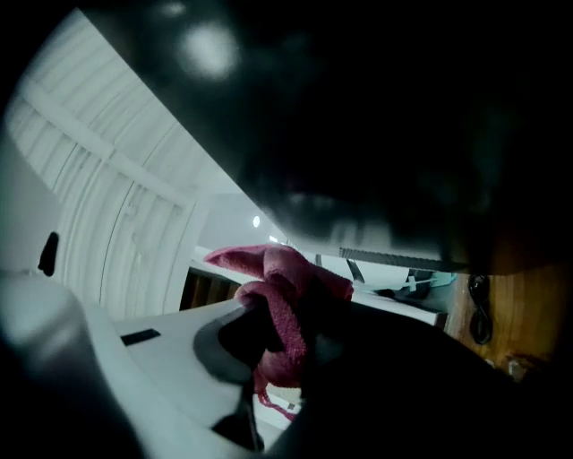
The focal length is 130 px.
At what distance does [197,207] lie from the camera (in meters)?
1.466

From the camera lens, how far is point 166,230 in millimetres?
1305

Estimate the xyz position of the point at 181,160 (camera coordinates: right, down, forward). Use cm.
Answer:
(-127.9, -82.5, 136.3)

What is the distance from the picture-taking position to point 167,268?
3.861 ft

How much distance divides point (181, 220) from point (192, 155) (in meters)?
0.897

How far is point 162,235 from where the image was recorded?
1.294 meters

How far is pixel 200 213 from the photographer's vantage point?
1.522 m

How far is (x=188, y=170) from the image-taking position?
1492 millimetres

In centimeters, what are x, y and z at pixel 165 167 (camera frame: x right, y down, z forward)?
(-137.2, -68.1, 120.2)

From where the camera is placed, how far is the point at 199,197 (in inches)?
57.80

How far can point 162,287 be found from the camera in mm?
1105

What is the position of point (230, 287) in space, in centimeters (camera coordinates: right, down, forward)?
(-80.0, 93.2, 187.5)

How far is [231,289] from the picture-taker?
1857mm
